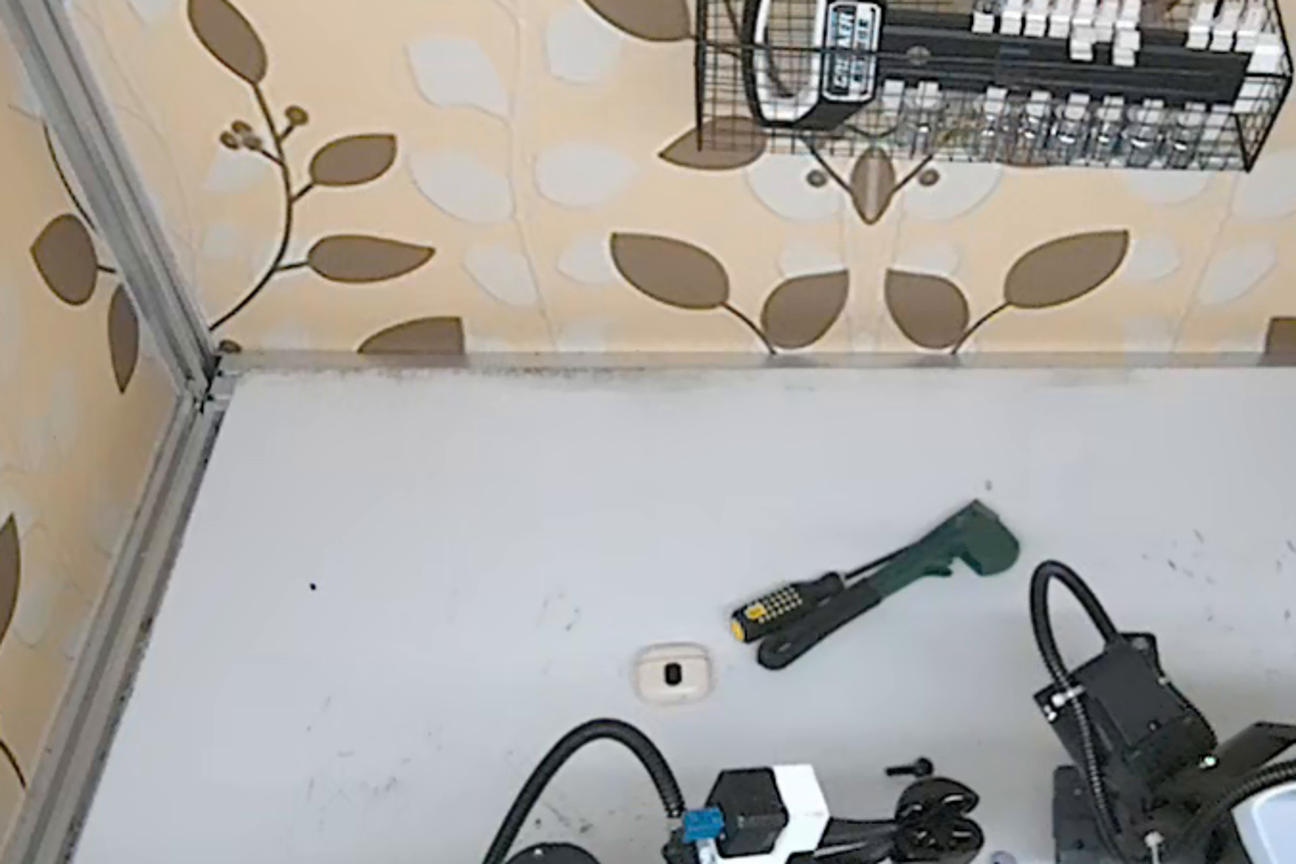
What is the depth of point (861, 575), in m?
1.08
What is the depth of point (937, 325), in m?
1.23
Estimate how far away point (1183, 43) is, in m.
0.84
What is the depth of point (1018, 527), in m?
1.11
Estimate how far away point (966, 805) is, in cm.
72.1
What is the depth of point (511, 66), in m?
1.04
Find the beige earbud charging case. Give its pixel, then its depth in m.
(663, 674), 1.004 m
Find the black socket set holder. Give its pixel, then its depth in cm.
(824, 43), 84.9 cm
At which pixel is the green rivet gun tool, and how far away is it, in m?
(786, 621), 1.041 m
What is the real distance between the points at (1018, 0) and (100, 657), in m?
0.83
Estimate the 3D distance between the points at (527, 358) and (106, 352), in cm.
33.8
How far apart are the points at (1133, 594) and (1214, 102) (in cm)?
38.4
